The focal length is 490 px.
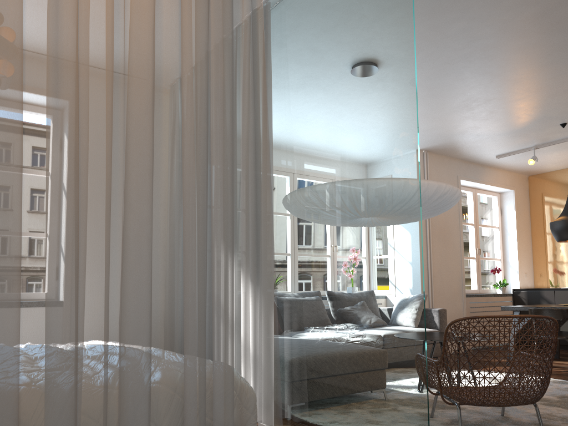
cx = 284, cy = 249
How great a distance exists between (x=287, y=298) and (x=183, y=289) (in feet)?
5.01

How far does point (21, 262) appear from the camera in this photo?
4.21 ft

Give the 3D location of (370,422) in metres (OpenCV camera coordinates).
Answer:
(0.43, 0.85, 2.43)

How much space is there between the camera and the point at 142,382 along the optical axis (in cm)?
141

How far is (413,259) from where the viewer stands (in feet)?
7.38

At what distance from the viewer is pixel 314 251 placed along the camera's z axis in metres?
2.85

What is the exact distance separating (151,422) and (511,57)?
4.07 meters

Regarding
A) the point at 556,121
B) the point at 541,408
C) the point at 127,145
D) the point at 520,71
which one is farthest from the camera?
the point at 556,121

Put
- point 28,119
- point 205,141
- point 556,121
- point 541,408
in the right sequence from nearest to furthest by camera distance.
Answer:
1. point 28,119
2. point 205,141
3. point 541,408
4. point 556,121

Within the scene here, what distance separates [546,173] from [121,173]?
323 inches

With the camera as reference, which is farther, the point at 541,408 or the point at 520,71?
the point at 520,71

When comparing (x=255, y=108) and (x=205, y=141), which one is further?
(x=255, y=108)

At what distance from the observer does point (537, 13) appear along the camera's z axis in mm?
3442

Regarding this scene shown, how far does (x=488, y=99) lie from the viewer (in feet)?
16.3

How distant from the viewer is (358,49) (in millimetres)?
2617

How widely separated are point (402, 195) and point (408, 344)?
0.70 metres

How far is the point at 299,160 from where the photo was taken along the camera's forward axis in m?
3.01

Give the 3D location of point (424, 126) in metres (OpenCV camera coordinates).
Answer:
(1.64, -1.45, 5.75)

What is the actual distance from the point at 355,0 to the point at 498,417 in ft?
9.05

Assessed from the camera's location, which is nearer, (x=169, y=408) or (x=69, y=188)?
(x=69, y=188)

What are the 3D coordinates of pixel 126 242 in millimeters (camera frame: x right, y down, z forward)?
(-459, -21, 1433)

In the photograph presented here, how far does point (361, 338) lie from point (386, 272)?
1.23 ft

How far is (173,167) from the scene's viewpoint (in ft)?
5.15
